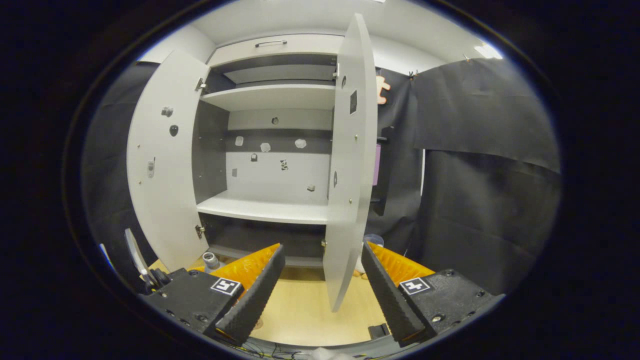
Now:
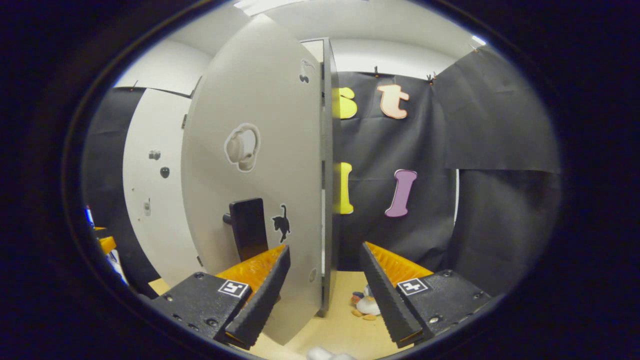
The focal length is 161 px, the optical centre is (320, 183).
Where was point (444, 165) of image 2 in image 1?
[413, 145]
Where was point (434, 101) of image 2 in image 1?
[411, 93]
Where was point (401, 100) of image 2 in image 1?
[383, 89]
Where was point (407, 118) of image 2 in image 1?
[386, 104]
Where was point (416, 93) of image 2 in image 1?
[397, 85]
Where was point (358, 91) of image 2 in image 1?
hidden
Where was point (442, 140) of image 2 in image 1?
[413, 125]
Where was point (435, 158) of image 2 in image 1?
[406, 139]
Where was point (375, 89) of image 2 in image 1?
hidden
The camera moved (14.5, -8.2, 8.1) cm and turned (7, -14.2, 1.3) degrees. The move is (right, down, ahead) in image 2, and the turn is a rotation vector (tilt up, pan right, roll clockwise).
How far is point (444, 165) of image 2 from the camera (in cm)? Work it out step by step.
In image 1: (413, 145)
Lens distortion: too large to triangulate
Estimated depth ~ 68.7 cm
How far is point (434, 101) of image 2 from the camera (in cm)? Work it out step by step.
In image 1: (411, 93)
Lens distortion: too large to triangulate
Estimated depth ~ 66.8 cm
